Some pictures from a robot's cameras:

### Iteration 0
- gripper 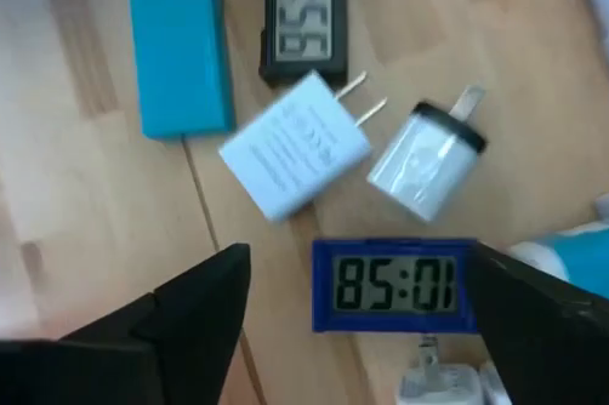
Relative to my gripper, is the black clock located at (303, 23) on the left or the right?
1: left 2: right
1


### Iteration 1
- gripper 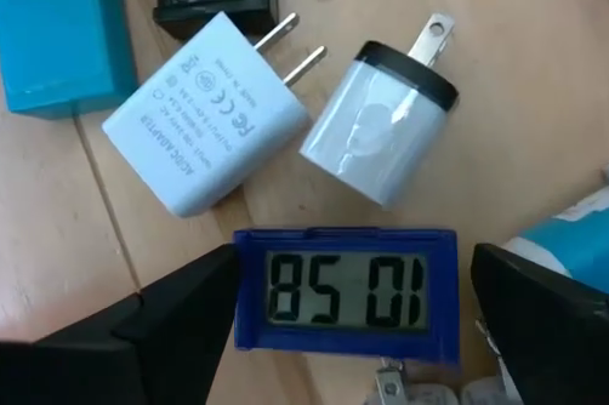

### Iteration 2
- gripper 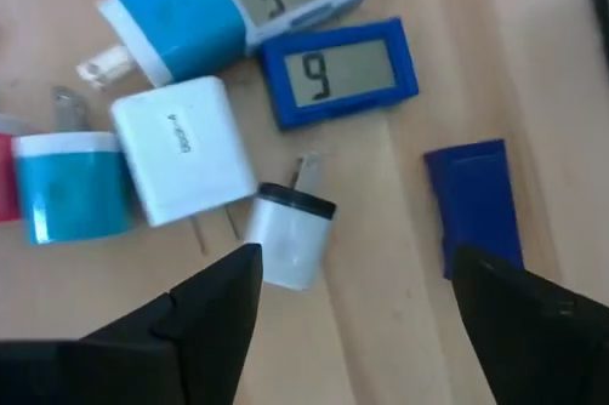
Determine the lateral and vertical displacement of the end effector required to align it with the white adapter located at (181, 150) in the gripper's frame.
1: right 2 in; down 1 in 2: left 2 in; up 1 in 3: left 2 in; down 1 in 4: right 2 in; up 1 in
2

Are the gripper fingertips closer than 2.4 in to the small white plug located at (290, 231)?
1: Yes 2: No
1


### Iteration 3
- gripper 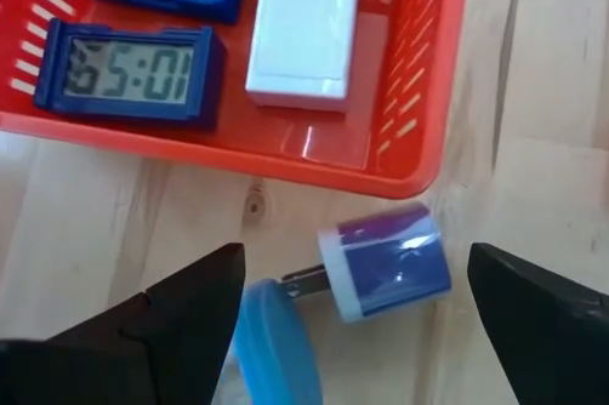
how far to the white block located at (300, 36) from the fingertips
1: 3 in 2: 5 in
1


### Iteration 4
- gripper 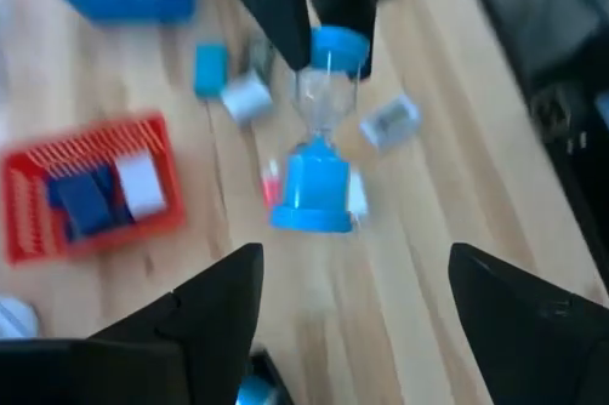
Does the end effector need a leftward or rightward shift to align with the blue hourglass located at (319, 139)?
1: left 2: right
1


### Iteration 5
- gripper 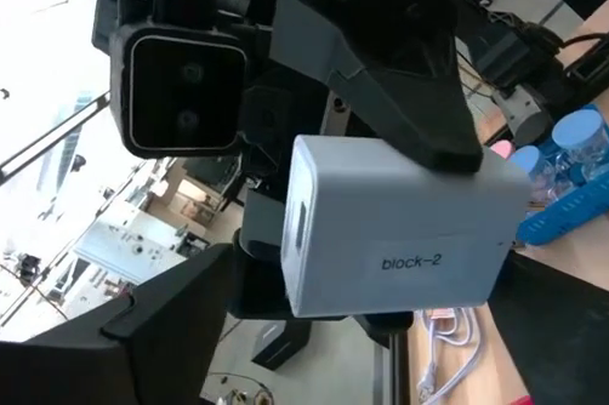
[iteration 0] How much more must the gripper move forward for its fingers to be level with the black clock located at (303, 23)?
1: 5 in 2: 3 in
2

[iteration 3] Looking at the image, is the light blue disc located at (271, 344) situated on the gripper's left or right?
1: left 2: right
1

